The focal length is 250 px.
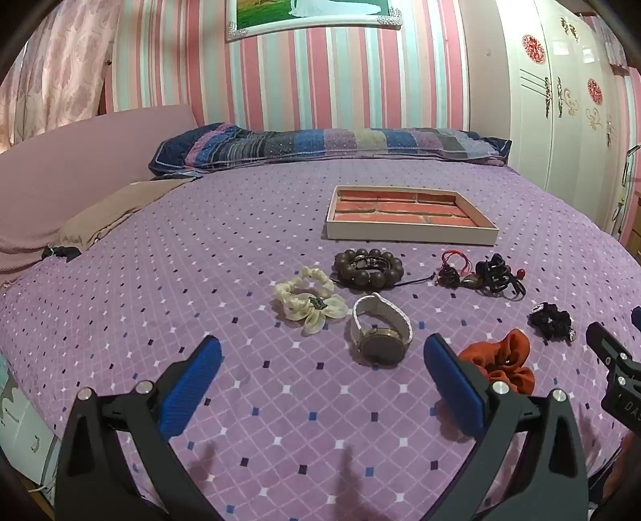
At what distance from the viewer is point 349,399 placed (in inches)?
7.51

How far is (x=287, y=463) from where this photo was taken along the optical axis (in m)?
0.14

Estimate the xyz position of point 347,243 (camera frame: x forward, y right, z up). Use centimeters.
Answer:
(42.6, 4.6, 3.5)

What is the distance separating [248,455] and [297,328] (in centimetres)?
14.6

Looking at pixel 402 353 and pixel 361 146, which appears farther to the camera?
pixel 361 146

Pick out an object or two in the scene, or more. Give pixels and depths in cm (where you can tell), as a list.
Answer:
- long patchwork pillow (329,146): 117.5 cm
- shallow white tray (409,234): 41.1 cm
- cream scrunchie (311,306): 26.7 cm
- black scrunchie (552,320)
- white-strap watch (381,332): 20.7 cm
- brown bead bracelet (369,267)

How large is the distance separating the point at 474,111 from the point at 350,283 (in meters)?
1.96

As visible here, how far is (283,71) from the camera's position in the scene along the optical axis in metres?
1.45

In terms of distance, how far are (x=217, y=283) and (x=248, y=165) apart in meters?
1.07

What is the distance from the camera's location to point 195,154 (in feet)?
4.16

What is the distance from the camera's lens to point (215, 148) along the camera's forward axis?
1274 mm

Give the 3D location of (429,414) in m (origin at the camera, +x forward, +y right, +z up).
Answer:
(0.169, 0.094, -0.130)

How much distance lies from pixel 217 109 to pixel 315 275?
80.24 inches

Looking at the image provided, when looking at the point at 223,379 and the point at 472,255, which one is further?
the point at 472,255

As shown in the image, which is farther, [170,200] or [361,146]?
[361,146]

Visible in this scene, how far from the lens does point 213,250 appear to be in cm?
42.6

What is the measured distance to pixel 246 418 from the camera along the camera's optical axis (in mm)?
180

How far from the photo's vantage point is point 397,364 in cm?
21.4
